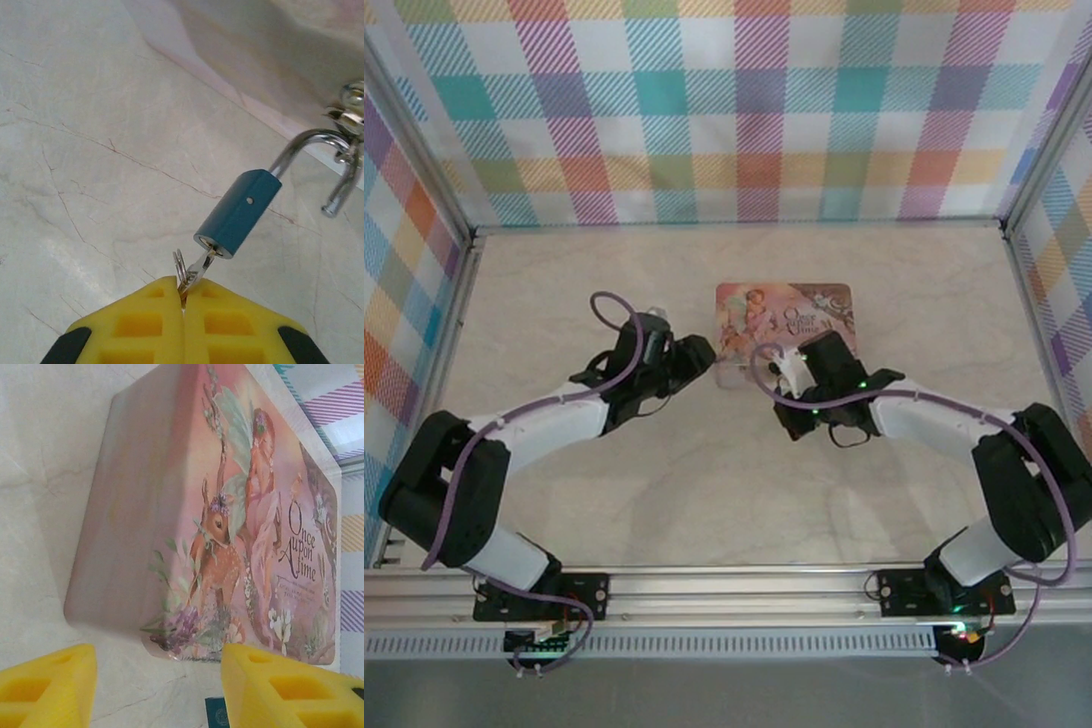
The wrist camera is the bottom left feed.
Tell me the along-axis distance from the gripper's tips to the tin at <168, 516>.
6 centimeters
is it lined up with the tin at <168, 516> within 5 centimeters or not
Yes
